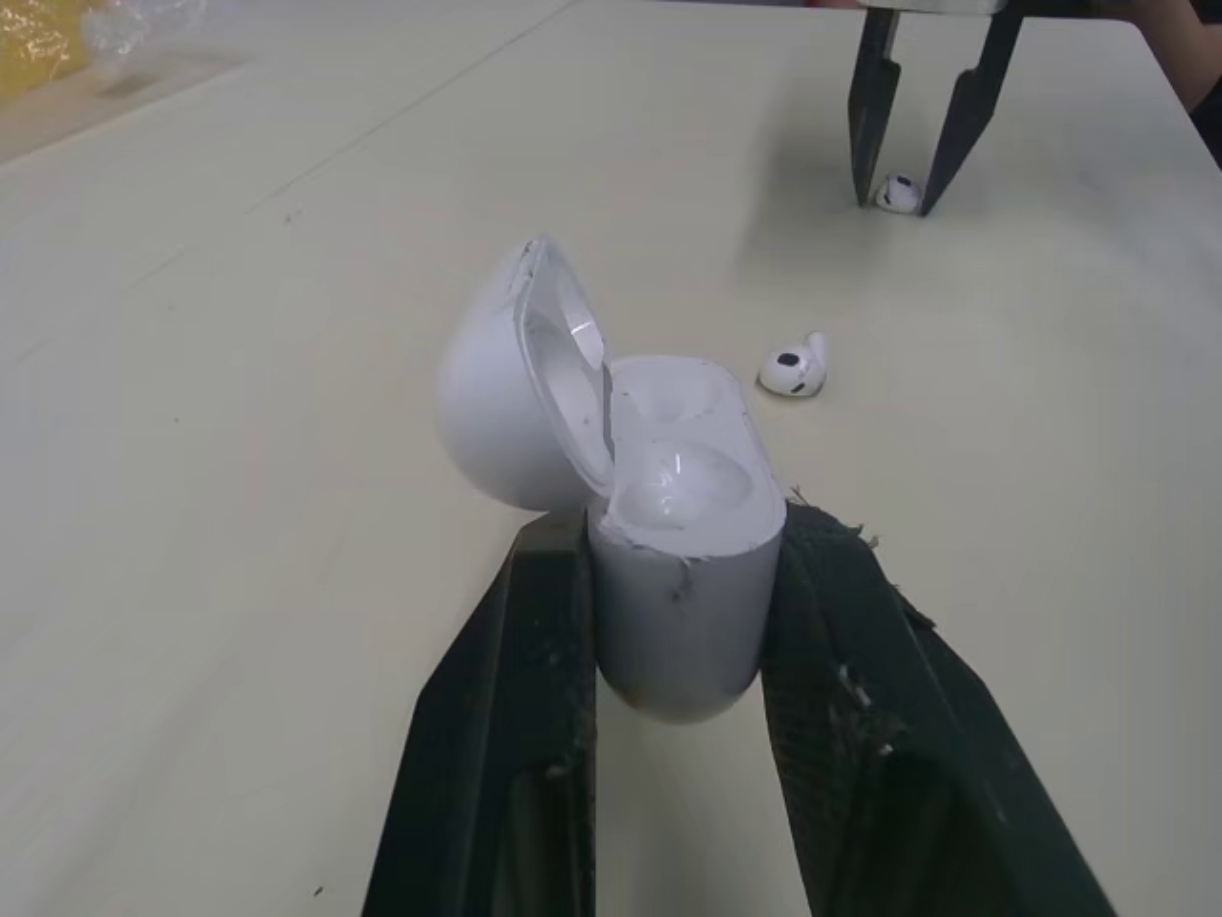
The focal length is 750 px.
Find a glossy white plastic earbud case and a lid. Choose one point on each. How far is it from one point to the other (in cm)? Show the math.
Glossy white plastic earbud case: pixel (642, 440), depth ~ 8.7 cm
Lid: pixel (524, 386), depth ~ 7.7 cm
Offset across the image ~ 1.4 cm
Depth offset = 8.7 - 7.7 = 1.0 cm
Straight-line distance = sqrt(offset across the image**2 + depth offset**2) = sqrt(1.4**2 + 1.0**2) = 1.7 cm
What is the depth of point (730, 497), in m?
0.079
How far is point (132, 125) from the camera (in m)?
0.406
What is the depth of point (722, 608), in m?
0.075
